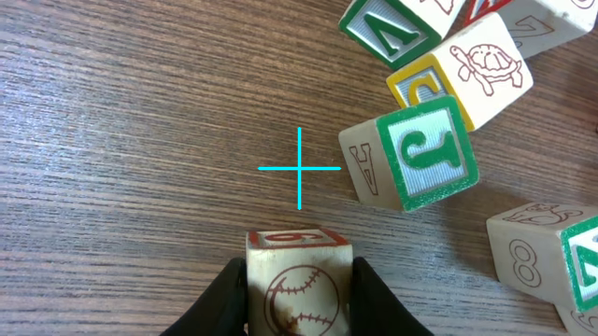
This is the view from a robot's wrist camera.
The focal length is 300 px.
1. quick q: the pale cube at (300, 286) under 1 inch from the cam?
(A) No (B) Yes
A
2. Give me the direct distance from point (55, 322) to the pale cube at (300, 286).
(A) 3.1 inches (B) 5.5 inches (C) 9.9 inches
A
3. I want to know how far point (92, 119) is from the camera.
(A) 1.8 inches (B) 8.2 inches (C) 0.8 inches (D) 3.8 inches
D
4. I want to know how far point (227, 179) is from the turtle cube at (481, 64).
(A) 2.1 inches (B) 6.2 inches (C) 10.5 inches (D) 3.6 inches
D
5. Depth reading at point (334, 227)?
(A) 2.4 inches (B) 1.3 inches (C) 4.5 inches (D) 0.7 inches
C
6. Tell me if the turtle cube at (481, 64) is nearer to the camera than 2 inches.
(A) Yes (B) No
B
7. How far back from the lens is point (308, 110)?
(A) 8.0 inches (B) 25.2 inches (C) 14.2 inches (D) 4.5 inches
D
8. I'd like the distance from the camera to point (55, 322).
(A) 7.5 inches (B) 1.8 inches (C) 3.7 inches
C
